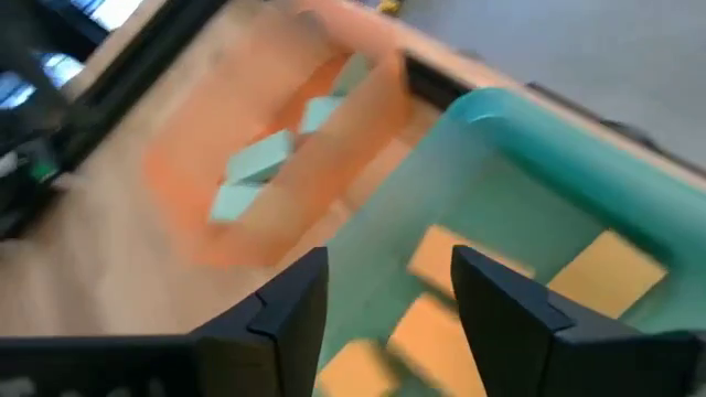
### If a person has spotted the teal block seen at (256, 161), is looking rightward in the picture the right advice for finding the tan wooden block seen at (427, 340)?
yes

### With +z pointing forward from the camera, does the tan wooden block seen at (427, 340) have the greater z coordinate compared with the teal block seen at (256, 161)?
no

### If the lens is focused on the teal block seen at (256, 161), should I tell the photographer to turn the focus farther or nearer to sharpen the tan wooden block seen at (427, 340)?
nearer

